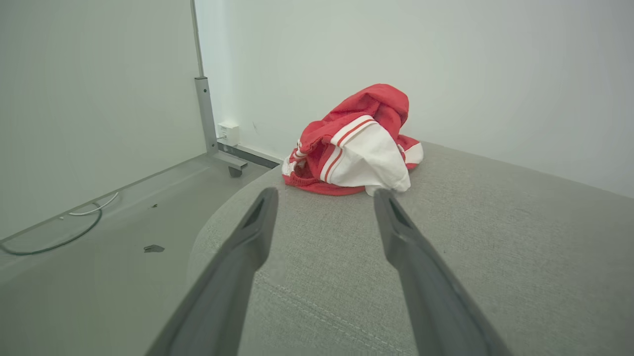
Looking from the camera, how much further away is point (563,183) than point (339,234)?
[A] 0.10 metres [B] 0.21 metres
[A] 0.10 metres

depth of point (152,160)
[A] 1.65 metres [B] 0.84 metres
[B] 0.84 metres

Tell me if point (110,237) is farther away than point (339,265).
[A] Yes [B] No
[A] Yes

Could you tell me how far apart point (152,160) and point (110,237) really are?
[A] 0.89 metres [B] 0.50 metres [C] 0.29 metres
[C] 0.29 metres

